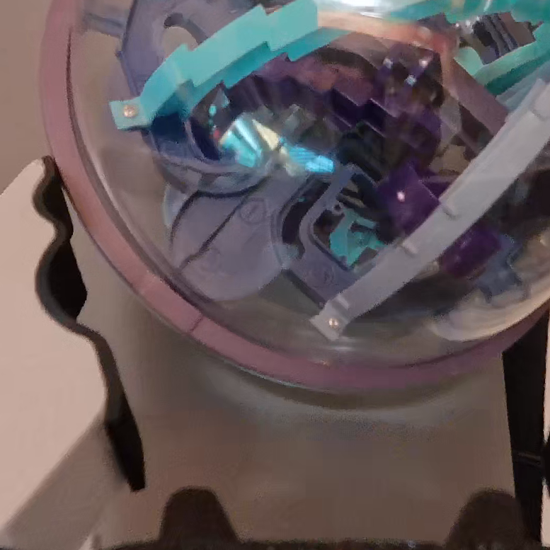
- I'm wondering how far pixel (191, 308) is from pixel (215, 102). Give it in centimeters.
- 4.2 cm.
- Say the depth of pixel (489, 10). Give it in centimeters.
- 9.7 cm.
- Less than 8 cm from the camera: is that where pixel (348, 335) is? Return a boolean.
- False
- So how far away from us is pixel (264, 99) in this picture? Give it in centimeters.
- 10.1 cm.
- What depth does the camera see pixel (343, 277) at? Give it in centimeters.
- 10.7 cm.
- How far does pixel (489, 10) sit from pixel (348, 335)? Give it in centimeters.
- 6.8 cm.
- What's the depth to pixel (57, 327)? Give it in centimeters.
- 8.7 cm.
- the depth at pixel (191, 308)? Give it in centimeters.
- 12.0 cm.
